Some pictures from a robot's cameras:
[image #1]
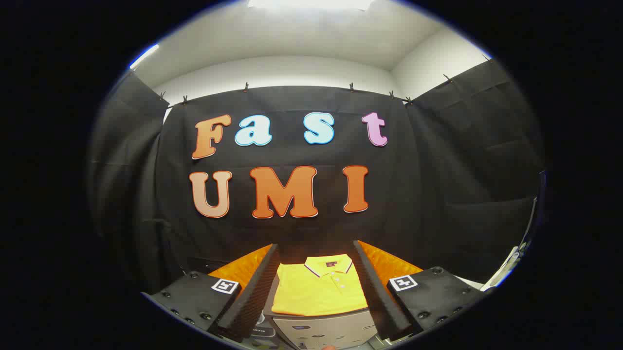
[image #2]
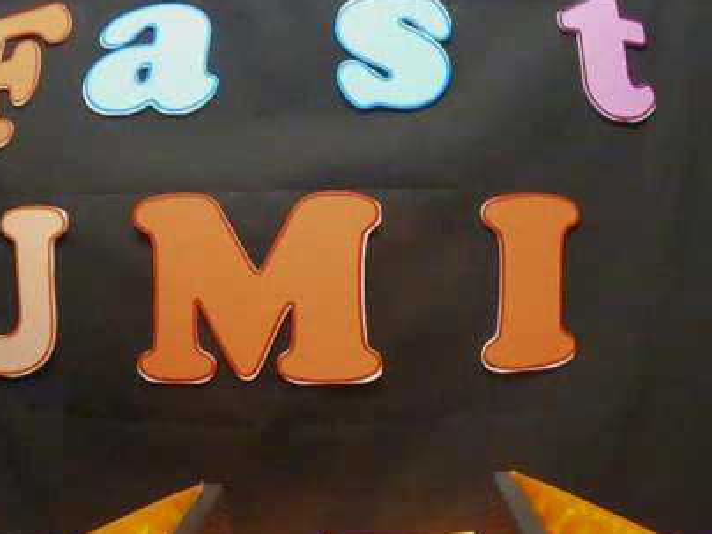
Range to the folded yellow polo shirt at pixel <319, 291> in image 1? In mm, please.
352
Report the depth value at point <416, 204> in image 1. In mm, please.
1052
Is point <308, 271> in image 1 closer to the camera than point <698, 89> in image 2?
yep
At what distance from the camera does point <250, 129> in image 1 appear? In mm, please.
897
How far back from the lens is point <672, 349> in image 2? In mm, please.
929
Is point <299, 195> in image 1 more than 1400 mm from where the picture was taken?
nope
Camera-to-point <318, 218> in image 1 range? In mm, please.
905
